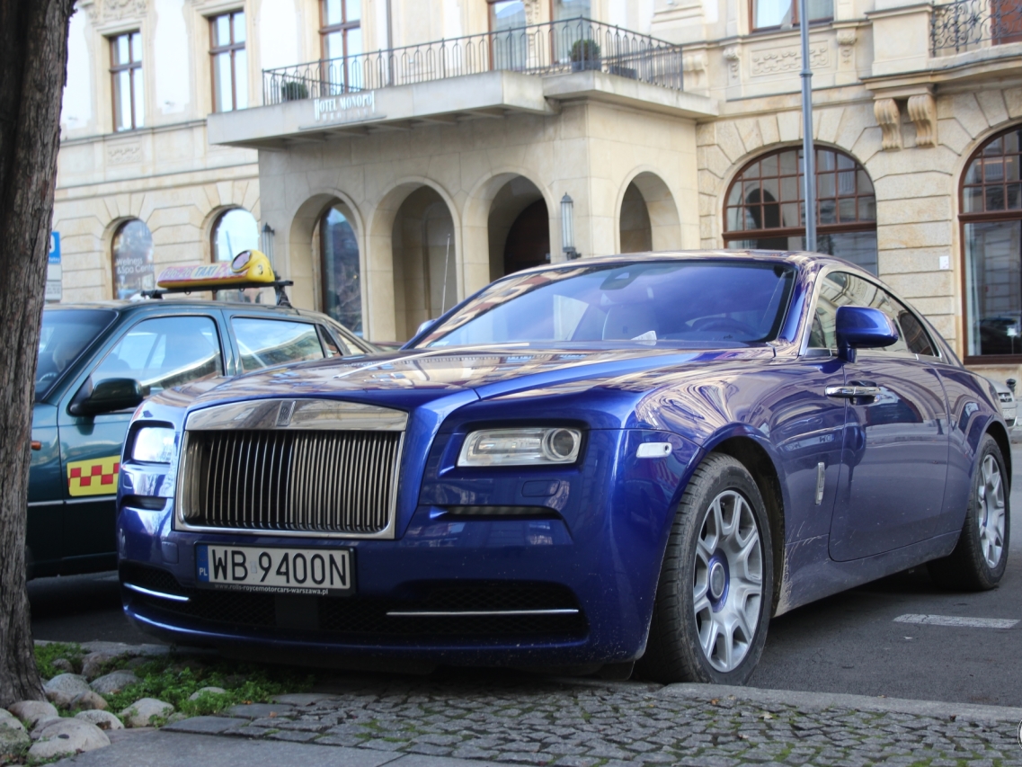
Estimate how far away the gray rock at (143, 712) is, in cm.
389.5
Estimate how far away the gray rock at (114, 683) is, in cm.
432.4
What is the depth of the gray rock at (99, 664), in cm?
464.1
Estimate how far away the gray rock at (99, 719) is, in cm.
380.7
